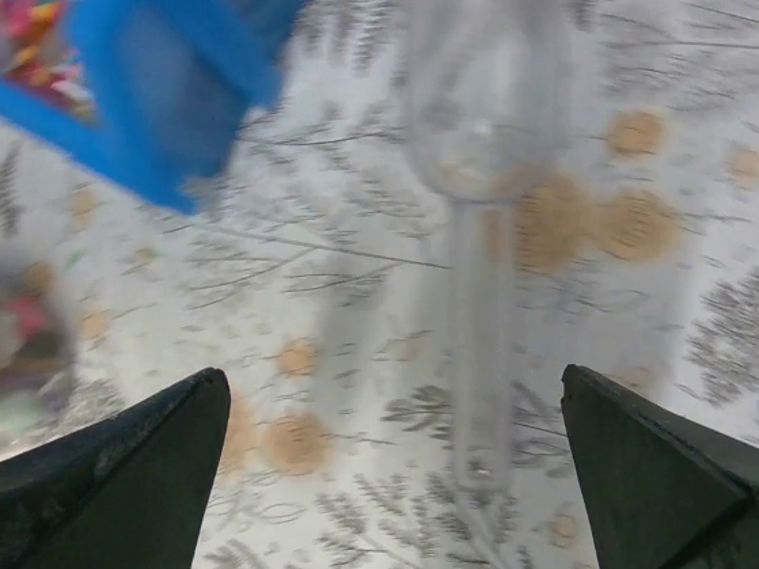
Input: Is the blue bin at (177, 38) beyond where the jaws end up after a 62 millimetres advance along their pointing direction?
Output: Yes.
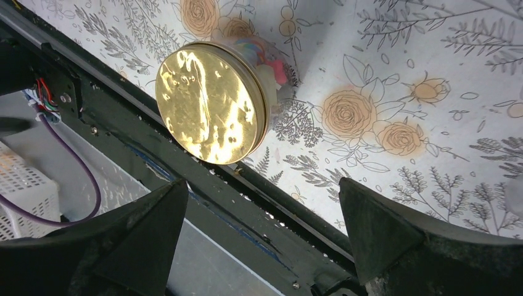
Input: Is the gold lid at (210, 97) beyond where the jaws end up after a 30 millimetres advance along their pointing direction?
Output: Yes.
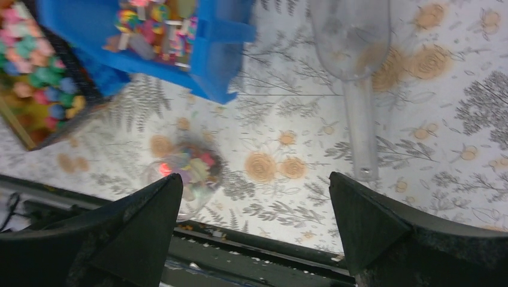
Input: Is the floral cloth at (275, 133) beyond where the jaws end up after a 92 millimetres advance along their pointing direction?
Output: Yes.
